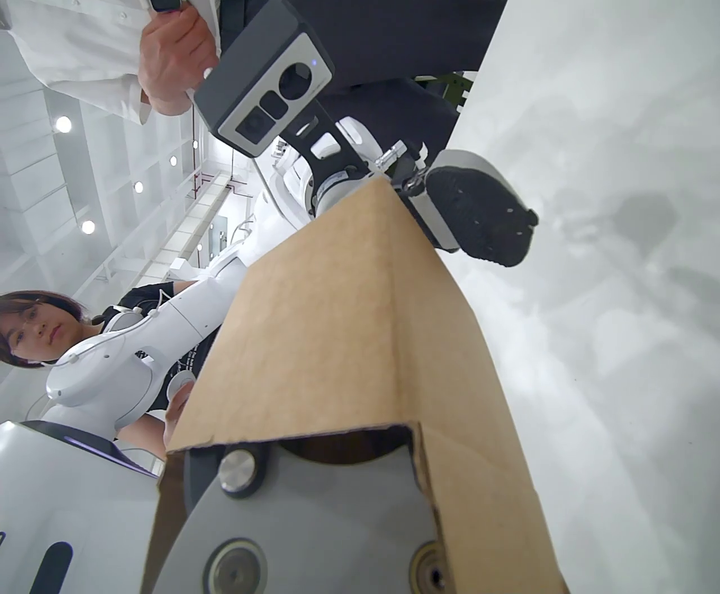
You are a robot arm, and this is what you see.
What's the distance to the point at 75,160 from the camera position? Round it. About 3.39 m from the camera.
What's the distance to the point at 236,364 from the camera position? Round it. About 0.08 m from the camera.
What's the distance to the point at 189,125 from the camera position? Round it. About 4.97 m from the camera.
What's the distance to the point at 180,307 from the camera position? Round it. About 0.44 m from the camera.
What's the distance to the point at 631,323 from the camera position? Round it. About 0.19 m from the camera.
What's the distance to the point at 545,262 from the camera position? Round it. About 0.27 m from the camera.
